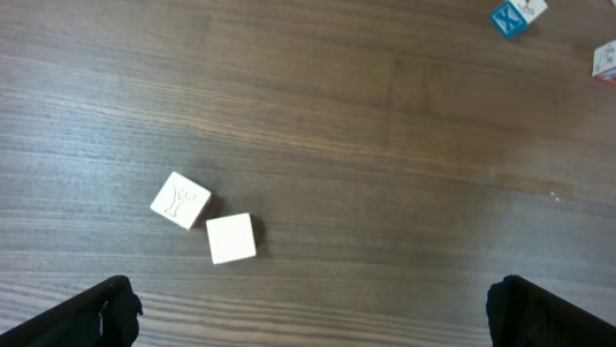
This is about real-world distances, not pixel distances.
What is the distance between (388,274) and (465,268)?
0.070m

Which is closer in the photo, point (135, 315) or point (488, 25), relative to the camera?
point (135, 315)

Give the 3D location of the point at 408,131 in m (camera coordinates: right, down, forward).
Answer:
(0.087, -0.036, 0.323)

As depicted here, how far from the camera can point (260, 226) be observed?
0.294 metres

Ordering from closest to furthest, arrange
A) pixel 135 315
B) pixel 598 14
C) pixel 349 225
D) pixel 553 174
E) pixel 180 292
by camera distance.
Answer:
pixel 135 315, pixel 180 292, pixel 349 225, pixel 553 174, pixel 598 14

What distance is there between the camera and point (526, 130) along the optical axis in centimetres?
34.3

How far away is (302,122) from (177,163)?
103mm

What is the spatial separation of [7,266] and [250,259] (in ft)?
0.544

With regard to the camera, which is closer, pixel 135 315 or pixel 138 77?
pixel 135 315

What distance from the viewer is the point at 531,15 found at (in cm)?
32.5

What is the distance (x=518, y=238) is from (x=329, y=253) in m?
0.174

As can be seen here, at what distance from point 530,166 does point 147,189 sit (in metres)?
0.332

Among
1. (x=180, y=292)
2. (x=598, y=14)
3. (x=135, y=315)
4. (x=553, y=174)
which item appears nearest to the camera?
(x=135, y=315)

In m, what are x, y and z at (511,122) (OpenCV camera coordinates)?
(0.191, -0.047, 0.341)

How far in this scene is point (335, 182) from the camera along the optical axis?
0.307 meters

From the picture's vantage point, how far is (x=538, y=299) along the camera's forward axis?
80 mm

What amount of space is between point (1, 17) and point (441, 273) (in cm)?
39.8

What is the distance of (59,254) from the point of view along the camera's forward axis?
26.9 cm

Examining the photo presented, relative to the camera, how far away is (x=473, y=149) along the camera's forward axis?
33.2cm

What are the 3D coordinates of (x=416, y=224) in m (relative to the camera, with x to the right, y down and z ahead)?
(0.092, 0.043, 0.315)

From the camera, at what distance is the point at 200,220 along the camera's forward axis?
28.7 centimetres

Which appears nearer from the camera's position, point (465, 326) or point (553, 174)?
point (465, 326)

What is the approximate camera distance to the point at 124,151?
0.284 metres
